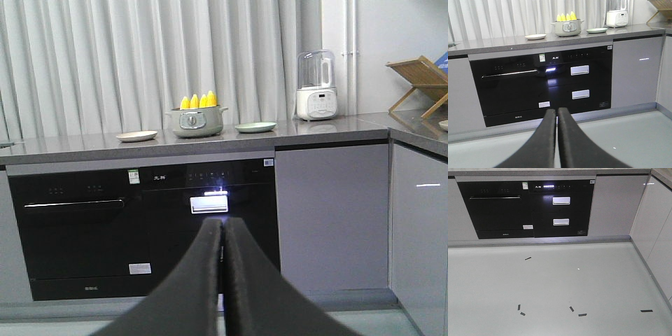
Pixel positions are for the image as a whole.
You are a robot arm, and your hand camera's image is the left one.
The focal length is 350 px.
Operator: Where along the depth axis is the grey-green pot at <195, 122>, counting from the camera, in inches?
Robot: 60.8 in.
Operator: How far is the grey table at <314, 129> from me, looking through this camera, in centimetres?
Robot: 154.7 cm.
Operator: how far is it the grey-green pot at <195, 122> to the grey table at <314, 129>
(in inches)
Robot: 20.8 in.
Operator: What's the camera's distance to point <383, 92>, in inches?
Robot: 78.5 in.
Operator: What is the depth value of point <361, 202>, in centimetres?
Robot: 148.8 cm.
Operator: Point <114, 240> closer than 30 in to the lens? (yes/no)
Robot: No.
